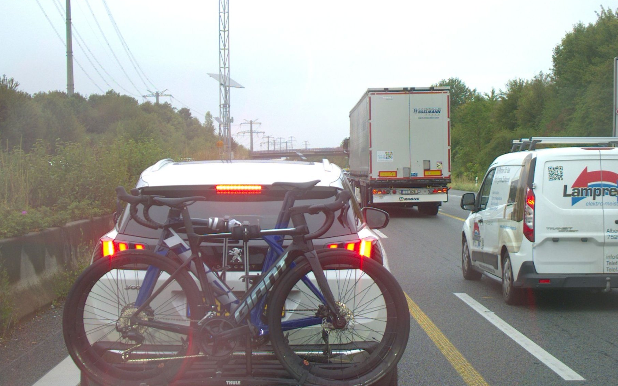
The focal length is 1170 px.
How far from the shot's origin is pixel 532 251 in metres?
12.3

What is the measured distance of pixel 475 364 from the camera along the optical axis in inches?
366

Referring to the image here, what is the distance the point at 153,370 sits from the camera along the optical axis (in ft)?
18.4

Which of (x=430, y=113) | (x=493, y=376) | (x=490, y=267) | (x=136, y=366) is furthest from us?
(x=430, y=113)

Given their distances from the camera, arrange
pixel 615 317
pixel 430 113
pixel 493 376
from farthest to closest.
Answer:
1. pixel 430 113
2. pixel 615 317
3. pixel 493 376

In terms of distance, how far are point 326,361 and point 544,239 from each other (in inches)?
264

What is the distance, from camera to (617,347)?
10247mm

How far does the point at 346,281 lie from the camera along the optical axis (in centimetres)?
624

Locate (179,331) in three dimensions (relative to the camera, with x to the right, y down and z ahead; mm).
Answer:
(-615, 652, 5570)

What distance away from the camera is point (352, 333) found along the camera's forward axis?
5.54 metres

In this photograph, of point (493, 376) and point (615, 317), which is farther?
point (615, 317)

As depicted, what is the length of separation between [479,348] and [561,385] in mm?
1771

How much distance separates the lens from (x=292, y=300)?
5.48 meters

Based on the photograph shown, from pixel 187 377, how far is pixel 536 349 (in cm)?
515

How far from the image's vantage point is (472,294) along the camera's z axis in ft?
47.1

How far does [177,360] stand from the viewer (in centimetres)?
599

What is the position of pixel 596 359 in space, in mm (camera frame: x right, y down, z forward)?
(2351, 1352, 9591)

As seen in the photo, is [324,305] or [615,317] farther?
[615,317]

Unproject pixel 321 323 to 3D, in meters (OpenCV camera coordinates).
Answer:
(0.07, 0.68, 6.17)

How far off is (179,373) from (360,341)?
913 millimetres

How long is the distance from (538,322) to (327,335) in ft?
20.3

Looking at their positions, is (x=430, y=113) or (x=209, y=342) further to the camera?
(x=430, y=113)

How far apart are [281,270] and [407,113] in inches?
1206
